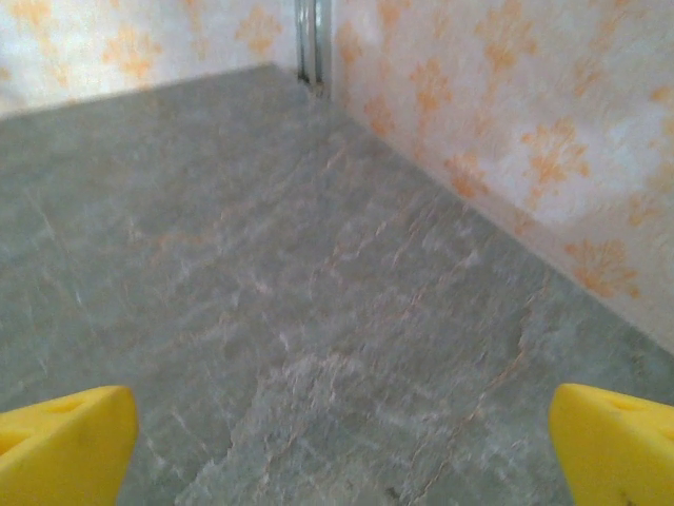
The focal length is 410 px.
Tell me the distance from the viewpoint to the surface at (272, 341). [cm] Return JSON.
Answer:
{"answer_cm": 22.3}
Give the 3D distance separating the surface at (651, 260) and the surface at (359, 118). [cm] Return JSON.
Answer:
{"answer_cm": 35.4}
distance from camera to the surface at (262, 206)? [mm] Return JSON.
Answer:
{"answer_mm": 307}
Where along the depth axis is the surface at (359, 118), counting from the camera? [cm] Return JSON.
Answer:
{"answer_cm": 52.0}
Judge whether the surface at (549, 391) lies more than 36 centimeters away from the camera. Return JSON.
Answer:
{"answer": false}
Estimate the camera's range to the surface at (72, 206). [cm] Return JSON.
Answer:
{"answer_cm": 30.2}
